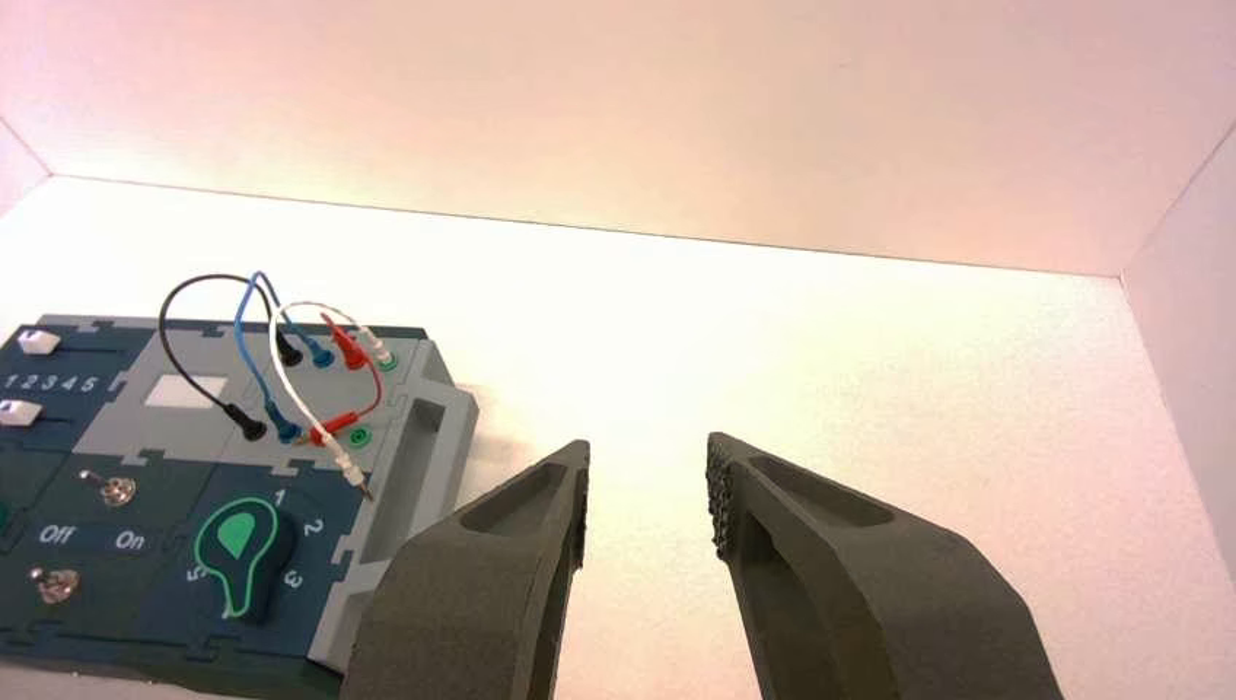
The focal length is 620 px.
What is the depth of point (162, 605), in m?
0.322
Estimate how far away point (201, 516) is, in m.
0.352
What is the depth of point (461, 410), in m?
0.386
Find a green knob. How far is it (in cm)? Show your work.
Location: (247, 540)
Edges: (197, 538), (277, 573)
Apparent size = sqrt((277 - 197)^2 + (573 - 538)^2) = 87 px
Actual size ≈ 4.6 cm
Depth = focal length * actual size / apparent size = 620 * 4.6 / 87 = 32.8 cm
